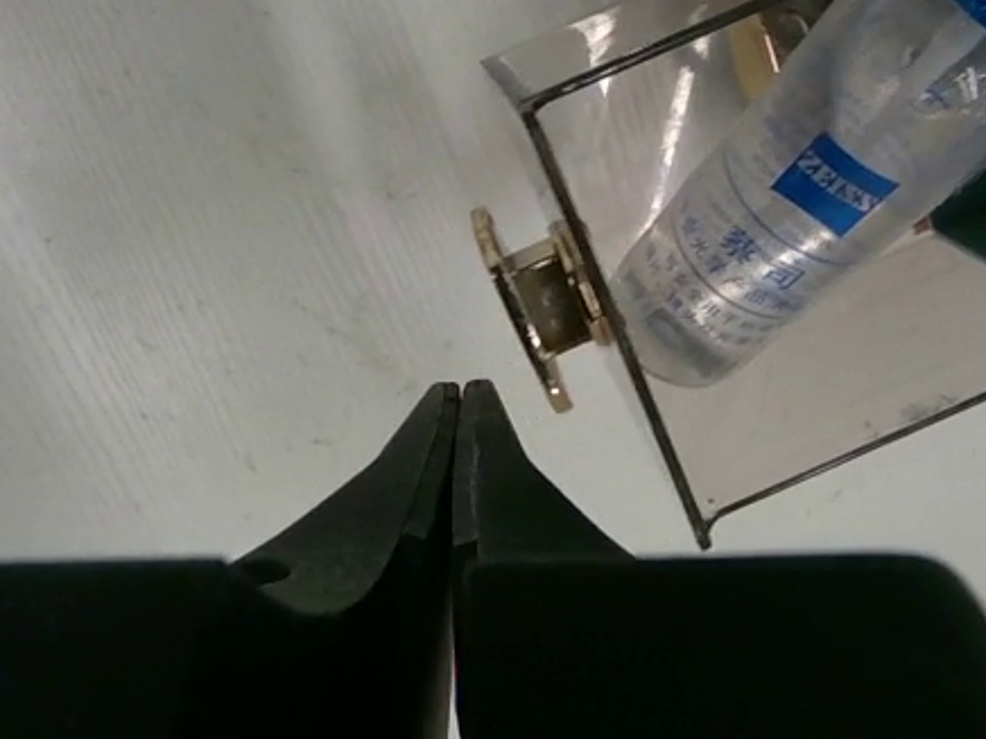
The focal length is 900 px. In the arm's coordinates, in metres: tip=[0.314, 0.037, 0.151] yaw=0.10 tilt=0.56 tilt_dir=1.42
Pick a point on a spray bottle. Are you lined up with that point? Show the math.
Spray bottle: pixel (831, 170)
Where the gripper would land: (412, 216)
Error right in the picture ≈ 0.051 m
Error up in the picture ≈ 0.040 m
Picture right, in the arm's axes = (cos(yaw), sin(yaw)) = (cos(0.10), sin(0.10)) = (0.995, 0.100)
Picture up, in the arm's axes = (-sin(yaw), cos(yaw)) = (-0.100, 0.995)
Move = error right × picture right + error up × picture up = 0.051 × (0.995, 0.100) + 0.040 × (-0.100, 0.995) = (0.047, 0.045) m
Target = tip + move = (0.314, 0.037) + (0.047, 0.045) = (0.361, 0.082) m
Distance to move = √(0.047² + 0.045²) = 0.065 m
Lined up (within 0.02 m)? 0.065 ≥ 0.02, so no
